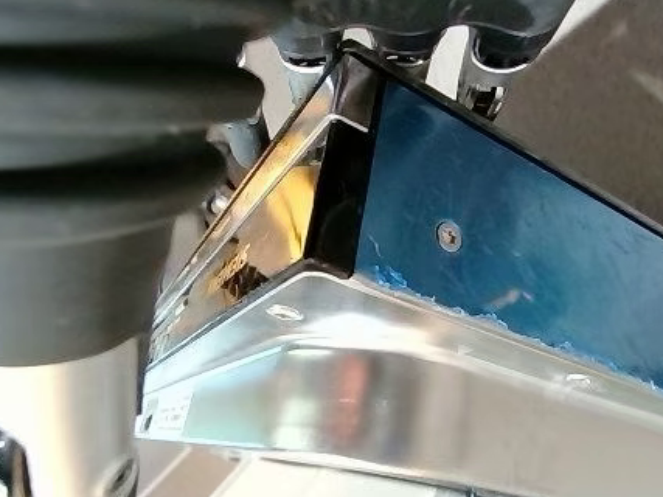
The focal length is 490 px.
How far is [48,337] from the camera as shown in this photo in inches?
2.34

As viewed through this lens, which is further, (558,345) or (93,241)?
(558,345)

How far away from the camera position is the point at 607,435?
5.29 inches

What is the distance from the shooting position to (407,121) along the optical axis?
10.9cm

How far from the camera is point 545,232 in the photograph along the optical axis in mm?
122

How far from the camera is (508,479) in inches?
5.23

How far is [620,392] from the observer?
0.425 ft

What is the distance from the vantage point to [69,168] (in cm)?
4.8

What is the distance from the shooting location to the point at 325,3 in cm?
7.7

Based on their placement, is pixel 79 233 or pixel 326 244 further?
pixel 326 244

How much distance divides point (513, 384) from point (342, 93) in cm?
7.9

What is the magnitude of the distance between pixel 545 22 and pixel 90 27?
0.269ft

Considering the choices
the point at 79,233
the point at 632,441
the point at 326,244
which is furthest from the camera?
the point at 632,441

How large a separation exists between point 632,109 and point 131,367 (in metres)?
0.55

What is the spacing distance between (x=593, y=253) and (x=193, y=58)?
0.403 ft

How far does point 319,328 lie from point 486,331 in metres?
0.04

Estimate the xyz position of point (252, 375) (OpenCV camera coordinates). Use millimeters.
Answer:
(-28, 44, 166)

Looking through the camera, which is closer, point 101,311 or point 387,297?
point 101,311

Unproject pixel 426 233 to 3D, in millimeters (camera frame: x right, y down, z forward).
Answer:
(20, -3, 103)

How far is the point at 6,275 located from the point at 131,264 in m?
0.01

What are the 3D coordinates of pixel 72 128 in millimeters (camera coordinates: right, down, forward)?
(-23, -11, 45)

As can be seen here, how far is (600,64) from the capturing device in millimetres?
495

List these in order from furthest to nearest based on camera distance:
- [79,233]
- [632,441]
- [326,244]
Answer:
[632,441] > [326,244] > [79,233]
